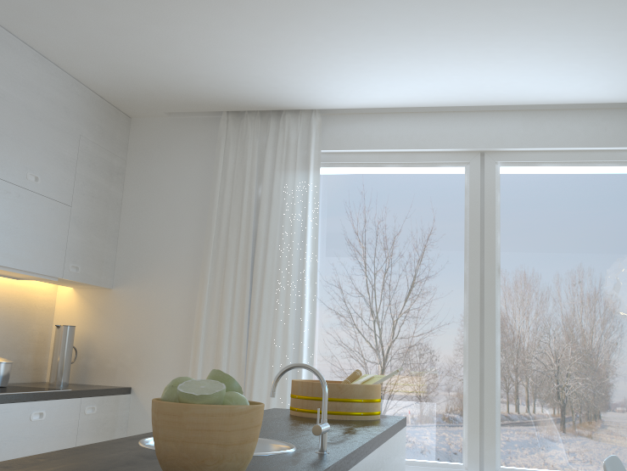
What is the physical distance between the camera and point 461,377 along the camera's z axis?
440 centimetres

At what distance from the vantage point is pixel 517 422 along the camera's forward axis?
4.29 meters

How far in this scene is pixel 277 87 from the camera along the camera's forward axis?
4325mm

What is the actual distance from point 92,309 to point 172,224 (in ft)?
2.44

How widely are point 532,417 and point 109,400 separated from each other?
7.97ft

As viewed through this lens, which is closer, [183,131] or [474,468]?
[474,468]

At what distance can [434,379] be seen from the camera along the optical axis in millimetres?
4428

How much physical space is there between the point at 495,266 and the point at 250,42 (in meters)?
1.95

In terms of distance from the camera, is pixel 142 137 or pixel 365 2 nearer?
pixel 365 2

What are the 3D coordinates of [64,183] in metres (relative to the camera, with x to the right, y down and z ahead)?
(-1.42, -0.30, 4.27)

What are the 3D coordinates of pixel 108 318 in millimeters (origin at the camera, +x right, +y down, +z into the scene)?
(-1308, 527, 4838)

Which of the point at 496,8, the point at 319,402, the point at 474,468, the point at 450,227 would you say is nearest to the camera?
the point at 319,402

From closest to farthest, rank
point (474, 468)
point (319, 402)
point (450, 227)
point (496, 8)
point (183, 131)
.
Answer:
1. point (319, 402)
2. point (496, 8)
3. point (474, 468)
4. point (450, 227)
5. point (183, 131)

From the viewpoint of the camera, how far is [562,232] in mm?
4409

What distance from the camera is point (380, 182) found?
4.70 meters

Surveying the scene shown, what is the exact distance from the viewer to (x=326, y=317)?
4.63 m

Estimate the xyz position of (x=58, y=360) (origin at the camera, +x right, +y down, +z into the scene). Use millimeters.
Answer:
(-1547, 752, 4616)

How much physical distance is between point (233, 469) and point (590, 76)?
3282mm

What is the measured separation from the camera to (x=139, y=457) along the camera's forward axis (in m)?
1.66

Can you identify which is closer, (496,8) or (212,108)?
(496,8)

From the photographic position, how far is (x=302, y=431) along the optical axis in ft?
7.96

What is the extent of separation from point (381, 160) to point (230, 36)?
4.69 feet

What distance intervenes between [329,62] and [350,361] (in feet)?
5.87
